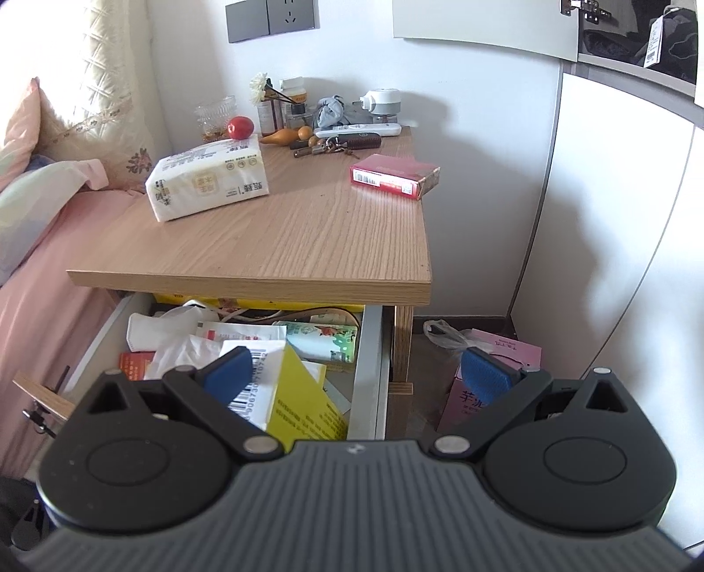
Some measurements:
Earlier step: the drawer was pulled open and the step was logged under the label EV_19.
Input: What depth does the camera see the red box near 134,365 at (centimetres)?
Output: 29.8 cm
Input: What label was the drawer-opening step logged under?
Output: EV_19
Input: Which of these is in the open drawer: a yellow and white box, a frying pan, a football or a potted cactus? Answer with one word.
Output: box
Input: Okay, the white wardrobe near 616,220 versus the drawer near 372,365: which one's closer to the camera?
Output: the drawer
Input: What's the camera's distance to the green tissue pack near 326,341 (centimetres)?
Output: 31.7 cm
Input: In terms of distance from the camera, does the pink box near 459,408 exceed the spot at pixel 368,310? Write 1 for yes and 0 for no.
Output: 1
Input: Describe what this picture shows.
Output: A two-fingered gripper faces a wooden-topped bedside table with an open, cluttered drawer, between a bed with pink bedding and a white cabinet.
